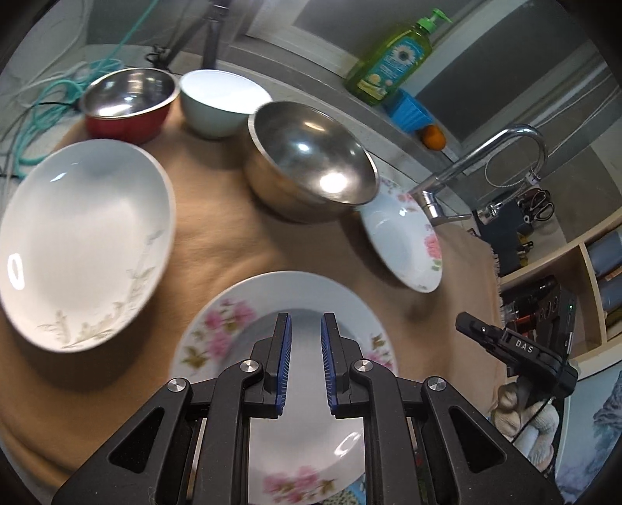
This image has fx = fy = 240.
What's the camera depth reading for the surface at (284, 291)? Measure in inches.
7.4
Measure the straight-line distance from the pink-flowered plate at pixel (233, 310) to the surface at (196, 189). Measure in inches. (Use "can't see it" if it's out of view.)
5.0
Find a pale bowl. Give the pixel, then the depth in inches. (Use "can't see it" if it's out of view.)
(224, 103), 7.7 in
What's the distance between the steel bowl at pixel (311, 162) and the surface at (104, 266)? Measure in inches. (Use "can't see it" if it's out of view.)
9.3
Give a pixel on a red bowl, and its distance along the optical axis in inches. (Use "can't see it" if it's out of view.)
(128, 105), 6.8 in
